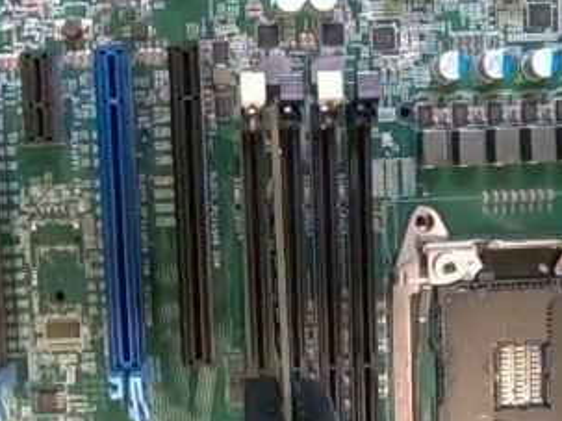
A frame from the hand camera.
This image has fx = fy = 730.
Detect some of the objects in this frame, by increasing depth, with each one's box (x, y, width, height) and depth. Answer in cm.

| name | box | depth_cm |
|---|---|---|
| white plastic connector | [315, 70, 30, 39] | 19.4 |
| white plastic connector | [239, 70, 28, 41] | 19.5 |

